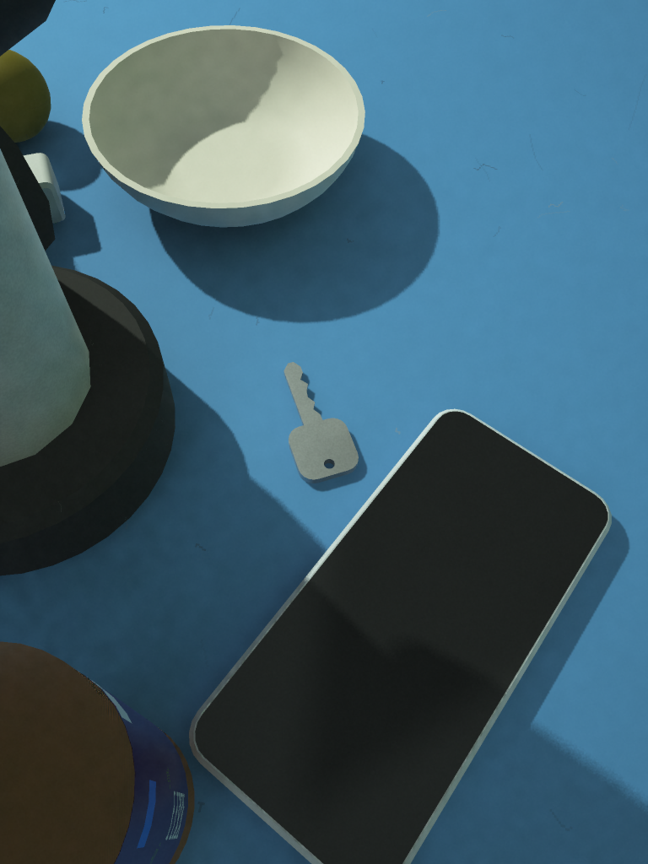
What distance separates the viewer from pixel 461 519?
24.3 centimetres

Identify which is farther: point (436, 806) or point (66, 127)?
point (66, 127)

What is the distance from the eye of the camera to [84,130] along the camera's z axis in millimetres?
294

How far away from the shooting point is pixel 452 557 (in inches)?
9.30

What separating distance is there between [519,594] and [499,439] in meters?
0.058

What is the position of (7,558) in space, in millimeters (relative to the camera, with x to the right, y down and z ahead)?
(-99, 40, 220)

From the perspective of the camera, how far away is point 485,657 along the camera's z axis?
0.220m

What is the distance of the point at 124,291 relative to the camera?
0.297m

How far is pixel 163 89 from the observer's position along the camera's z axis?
1.104 feet

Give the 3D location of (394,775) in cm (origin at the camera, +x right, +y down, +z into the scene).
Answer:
(2.0, 10.0, 20.3)

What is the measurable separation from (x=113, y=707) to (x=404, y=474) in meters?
0.141

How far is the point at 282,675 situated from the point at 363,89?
30.0cm

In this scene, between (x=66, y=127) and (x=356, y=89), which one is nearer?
(x=356, y=89)

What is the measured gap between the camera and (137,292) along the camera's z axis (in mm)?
297

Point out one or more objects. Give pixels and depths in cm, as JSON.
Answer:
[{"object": "phone", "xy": [402, 645], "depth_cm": 22.1}]

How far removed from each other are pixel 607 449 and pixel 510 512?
5.4cm

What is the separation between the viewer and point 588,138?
1.169ft

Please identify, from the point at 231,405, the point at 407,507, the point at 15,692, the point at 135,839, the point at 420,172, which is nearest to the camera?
the point at 15,692
